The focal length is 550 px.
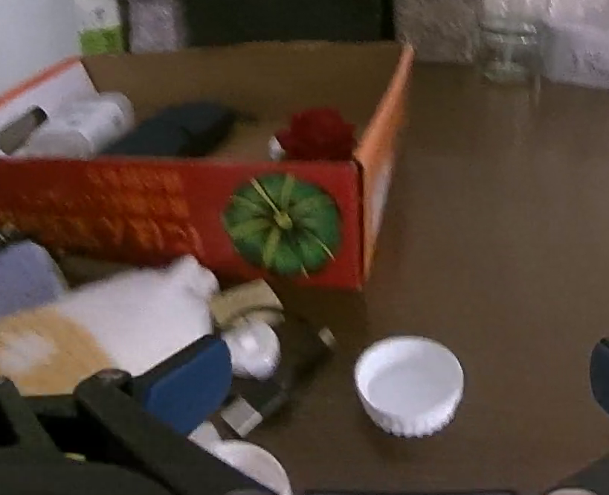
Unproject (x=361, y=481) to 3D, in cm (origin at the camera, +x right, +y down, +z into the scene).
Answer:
(1.8, 8.7, 19.2)

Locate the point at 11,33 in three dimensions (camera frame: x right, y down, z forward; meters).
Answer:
(-0.612, -0.404, 0.944)

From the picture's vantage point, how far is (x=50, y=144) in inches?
16.09

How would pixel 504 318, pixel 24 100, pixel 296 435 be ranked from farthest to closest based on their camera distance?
pixel 24 100 > pixel 504 318 > pixel 296 435

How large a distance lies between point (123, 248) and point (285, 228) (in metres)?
0.103

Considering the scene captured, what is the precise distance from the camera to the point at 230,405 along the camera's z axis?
0.739 ft

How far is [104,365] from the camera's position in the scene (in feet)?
0.587

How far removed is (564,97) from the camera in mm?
500

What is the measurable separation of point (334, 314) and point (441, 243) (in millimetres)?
84

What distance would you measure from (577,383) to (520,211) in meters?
0.147

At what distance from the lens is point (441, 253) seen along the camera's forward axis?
1.000 feet

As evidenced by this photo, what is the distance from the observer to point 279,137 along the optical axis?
0.395 m

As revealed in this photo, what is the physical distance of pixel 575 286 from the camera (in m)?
0.267

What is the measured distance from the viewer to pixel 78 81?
0.496m

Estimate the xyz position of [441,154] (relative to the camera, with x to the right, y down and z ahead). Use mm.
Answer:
(104, -71, 409)

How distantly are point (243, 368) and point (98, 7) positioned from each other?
0.708m

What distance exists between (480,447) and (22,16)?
1.082m

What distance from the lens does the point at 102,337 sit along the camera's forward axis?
19.7 centimetres

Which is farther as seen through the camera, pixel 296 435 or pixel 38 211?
pixel 38 211

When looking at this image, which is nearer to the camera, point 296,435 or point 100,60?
point 296,435

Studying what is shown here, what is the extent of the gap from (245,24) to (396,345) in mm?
552

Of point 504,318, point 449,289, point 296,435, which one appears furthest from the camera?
point 449,289

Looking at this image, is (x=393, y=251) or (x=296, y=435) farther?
(x=393, y=251)
